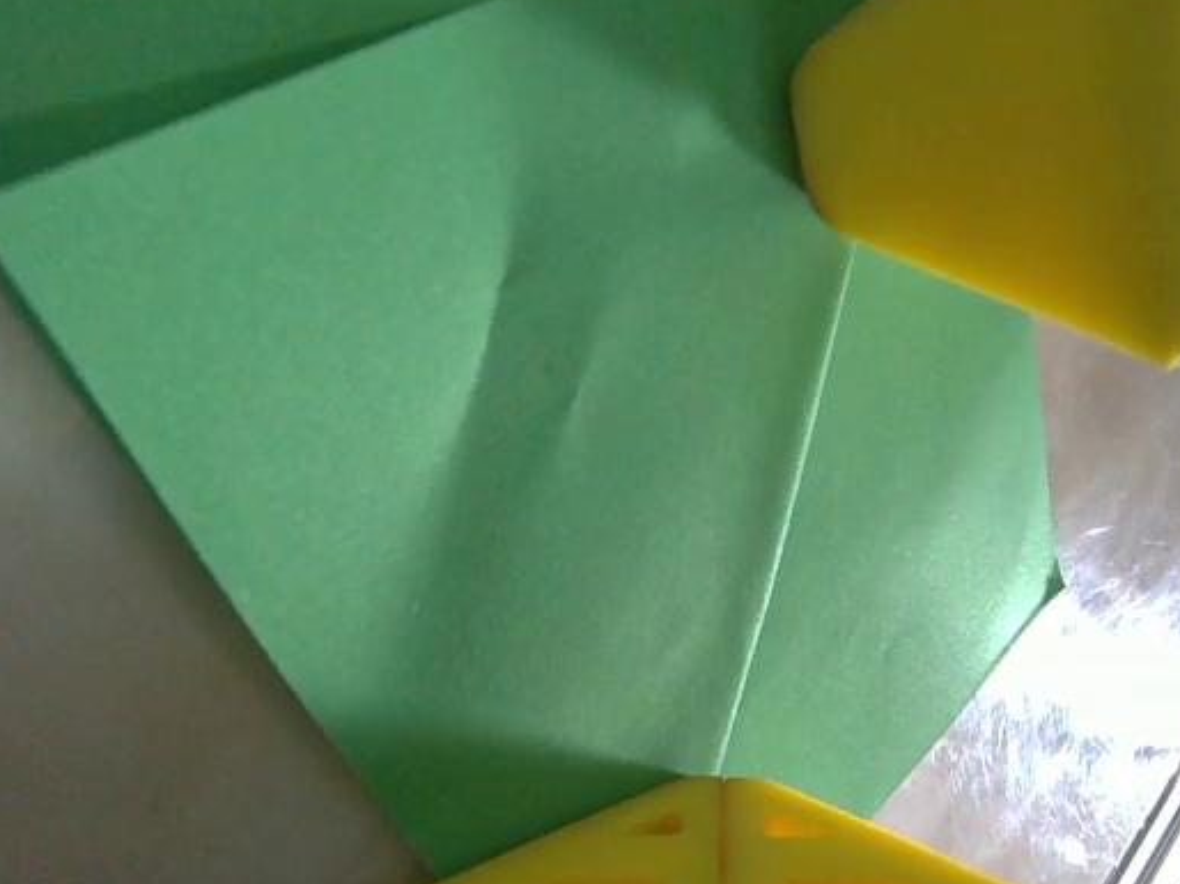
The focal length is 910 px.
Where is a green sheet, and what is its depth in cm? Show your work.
Location: (593, 478)
Opposite edges: (435, 20), (654, 782)
Span in the image = √((654 - 435)² + (782 - 20)²) = 793 px
True span ≈ 6.8 cm
Depth = focal length × true span / span in the image = 910 × 6.8 / 793 = 7.8 cm
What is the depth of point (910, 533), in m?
0.111
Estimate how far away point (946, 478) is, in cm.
11.5
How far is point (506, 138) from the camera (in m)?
0.066
